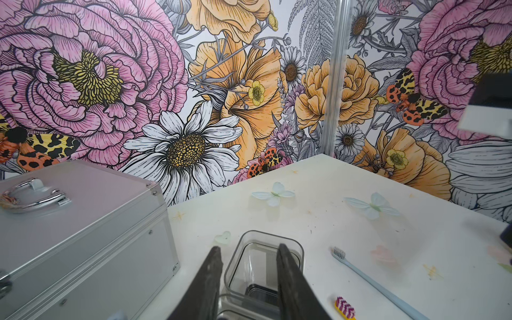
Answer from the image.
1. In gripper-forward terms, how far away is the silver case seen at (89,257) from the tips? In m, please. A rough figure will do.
The silver case seen at (89,257) is 0.06 m ahead.
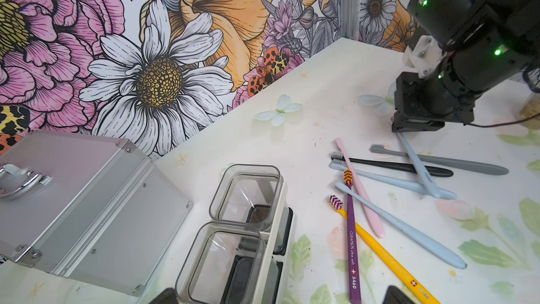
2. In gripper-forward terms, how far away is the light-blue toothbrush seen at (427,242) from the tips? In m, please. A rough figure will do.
The light-blue toothbrush seen at (427,242) is 0.15 m ahead.
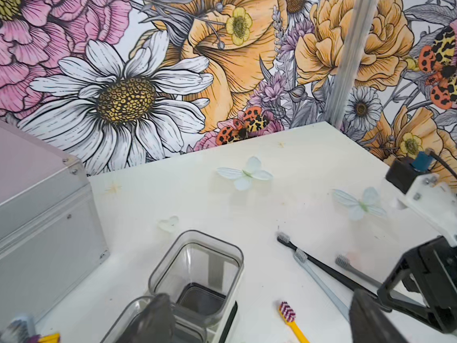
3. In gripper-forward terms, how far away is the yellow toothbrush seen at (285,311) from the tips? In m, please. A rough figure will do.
The yellow toothbrush seen at (285,311) is 0.16 m ahead.
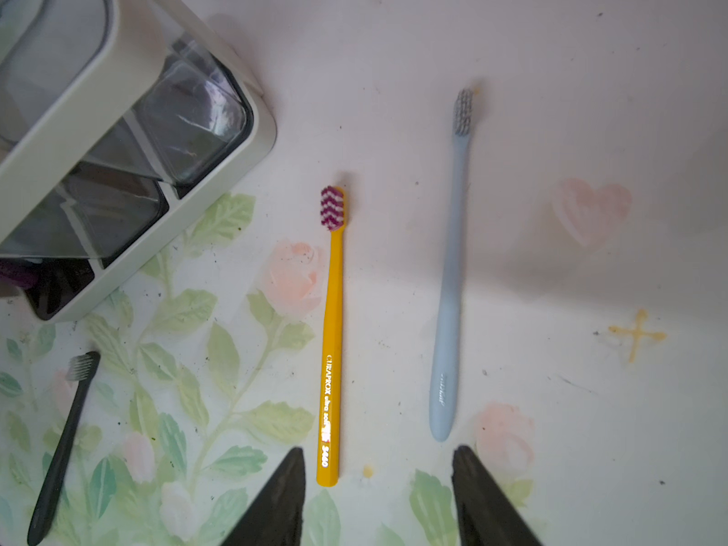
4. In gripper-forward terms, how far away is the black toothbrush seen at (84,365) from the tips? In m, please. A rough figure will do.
The black toothbrush seen at (84,365) is 0.13 m ahead.
